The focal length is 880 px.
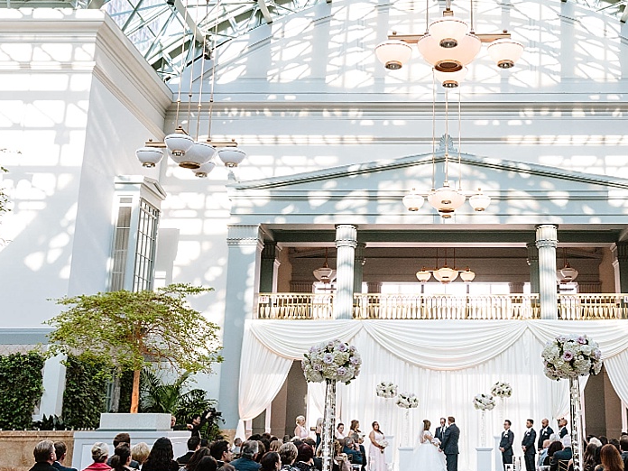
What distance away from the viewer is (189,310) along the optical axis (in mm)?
17326

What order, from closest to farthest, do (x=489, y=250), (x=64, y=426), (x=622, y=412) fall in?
(x=64, y=426)
(x=622, y=412)
(x=489, y=250)

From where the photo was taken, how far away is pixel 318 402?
867 inches

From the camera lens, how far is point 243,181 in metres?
23.0

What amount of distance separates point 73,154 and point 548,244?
10.8 m

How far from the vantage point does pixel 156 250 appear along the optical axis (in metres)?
24.0

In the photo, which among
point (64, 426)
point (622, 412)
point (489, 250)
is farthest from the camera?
point (489, 250)

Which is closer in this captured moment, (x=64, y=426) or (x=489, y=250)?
(x=64, y=426)

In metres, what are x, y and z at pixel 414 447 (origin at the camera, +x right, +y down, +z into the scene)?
(2.23, 4.60, 19.49)

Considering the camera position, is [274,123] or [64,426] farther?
[274,123]

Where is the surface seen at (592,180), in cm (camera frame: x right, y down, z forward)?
(667, -131, 2042)

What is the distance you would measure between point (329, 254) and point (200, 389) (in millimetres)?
7705

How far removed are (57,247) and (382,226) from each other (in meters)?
7.36

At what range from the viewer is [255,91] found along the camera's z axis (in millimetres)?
25454

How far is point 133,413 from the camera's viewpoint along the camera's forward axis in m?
15.6

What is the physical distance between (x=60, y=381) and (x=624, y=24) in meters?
17.7

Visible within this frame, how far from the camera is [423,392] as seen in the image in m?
20.0

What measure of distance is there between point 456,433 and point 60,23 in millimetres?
12351

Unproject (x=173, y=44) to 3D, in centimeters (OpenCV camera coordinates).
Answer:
(-384, -532, 2484)

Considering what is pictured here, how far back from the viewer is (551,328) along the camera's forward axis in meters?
18.6

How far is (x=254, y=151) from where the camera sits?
2510 cm

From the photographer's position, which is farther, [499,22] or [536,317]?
[499,22]

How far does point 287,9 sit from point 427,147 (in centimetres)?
614
